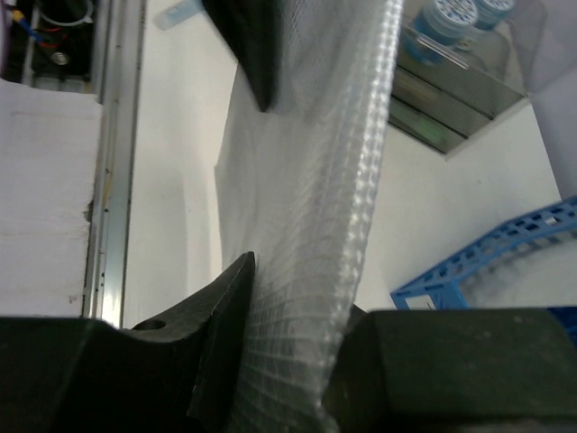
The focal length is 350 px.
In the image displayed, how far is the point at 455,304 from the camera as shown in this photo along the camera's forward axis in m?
0.370

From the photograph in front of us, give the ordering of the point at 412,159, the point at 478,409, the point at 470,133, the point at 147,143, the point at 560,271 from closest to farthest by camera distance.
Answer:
the point at 478,409
the point at 560,271
the point at 147,143
the point at 470,133
the point at 412,159

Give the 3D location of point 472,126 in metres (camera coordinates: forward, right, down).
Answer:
(0.501, 0.263, -0.136)

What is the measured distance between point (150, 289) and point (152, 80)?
289mm

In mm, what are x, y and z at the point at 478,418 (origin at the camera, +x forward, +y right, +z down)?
(29, 16, 16)

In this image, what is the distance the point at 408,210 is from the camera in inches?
20.83

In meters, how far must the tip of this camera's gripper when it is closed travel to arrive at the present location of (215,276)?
0.297

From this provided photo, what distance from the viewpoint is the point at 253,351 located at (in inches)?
3.84

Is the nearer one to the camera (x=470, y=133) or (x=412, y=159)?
(x=470, y=133)

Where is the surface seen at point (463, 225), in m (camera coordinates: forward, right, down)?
(0.546, 0.272, 0.006)

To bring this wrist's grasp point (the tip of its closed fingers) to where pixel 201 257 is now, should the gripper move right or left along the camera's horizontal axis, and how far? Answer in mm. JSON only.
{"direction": "left", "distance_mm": 101}

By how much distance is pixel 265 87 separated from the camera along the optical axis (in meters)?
0.185

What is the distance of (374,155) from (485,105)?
1.553 ft

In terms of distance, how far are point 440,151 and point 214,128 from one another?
0.358 metres

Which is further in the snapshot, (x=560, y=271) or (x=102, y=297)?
(x=102, y=297)

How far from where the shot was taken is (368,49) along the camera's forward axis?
8.7cm

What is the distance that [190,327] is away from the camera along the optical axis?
0.237 ft

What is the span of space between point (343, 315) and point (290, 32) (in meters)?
0.136

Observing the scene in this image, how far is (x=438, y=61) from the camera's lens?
0.435 metres

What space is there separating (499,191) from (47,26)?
718 mm

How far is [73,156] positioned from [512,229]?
0.584 metres

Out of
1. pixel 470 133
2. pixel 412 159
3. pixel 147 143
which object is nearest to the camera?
pixel 147 143

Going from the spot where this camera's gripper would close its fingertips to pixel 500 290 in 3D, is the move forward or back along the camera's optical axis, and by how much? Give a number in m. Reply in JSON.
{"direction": "forward", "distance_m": 0.202}

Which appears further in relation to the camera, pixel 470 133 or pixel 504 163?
pixel 504 163

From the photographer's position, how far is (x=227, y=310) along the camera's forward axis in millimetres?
85

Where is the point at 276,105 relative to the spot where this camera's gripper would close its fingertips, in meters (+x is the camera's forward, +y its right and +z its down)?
(0.028, 0.000, -0.075)

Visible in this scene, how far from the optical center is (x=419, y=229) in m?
0.523
